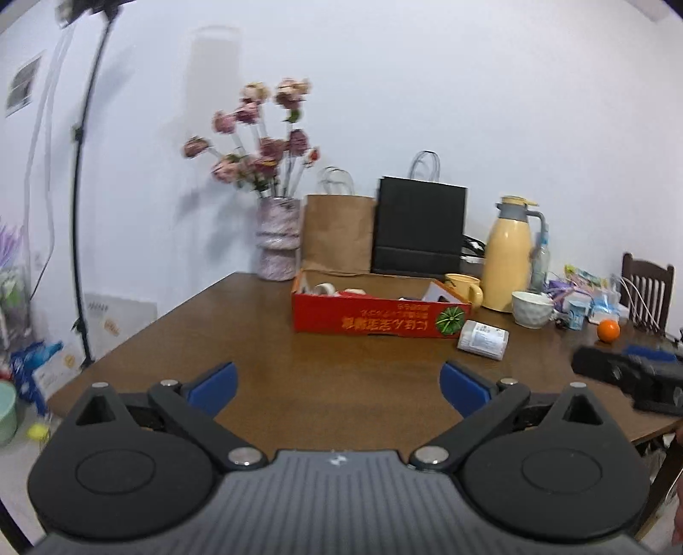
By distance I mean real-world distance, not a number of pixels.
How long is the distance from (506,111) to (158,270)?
4.508 feet

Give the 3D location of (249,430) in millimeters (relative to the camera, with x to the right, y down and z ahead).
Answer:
(-91, 147, 289)

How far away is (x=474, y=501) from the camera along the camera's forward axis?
45 millimetres

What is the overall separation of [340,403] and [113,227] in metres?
1.158

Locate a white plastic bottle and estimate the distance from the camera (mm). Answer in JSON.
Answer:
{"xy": [483, 338], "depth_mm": 490}

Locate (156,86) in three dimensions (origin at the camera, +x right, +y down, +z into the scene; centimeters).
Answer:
(-69.2, -74.6, 88.3)

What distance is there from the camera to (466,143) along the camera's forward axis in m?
0.913

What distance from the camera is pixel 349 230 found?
0.923m

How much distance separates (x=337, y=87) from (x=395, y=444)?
997 millimetres

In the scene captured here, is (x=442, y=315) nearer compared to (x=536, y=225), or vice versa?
(x=442, y=315)

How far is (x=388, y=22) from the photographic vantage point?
0.820 m

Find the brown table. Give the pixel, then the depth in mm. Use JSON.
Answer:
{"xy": [299, 384], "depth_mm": 389}

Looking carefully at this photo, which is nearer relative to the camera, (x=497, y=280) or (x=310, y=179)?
(x=497, y=280)

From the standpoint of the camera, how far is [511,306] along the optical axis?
767 millimetres

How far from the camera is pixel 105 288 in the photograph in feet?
3.489

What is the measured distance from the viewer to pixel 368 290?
77.6 cm

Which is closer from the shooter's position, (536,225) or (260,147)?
(260,147)

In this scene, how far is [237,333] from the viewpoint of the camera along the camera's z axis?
52.5 cm

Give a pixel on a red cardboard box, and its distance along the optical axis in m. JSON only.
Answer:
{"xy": [376, 318], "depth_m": 0.556}

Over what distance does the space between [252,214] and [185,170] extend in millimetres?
303
